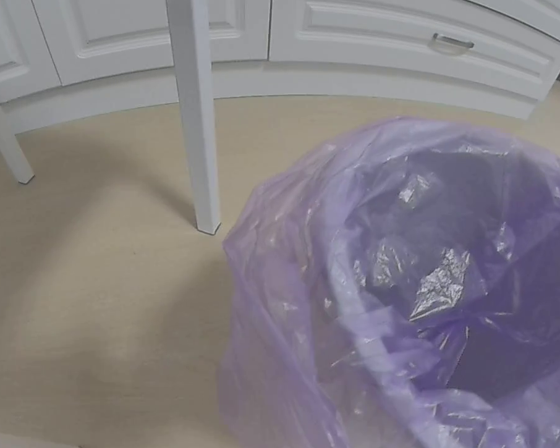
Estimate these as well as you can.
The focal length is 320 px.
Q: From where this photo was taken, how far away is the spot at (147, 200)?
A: 466 millimetres.
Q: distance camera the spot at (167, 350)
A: 320 millimetres.
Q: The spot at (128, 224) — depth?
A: 433 millimetres.
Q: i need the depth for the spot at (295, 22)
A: 581 millimetres.
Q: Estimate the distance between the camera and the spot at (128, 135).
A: 576 millimetres.
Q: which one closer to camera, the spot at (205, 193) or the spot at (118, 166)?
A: The spot at (205, 193).
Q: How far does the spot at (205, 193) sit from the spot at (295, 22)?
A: 416 millimetres.
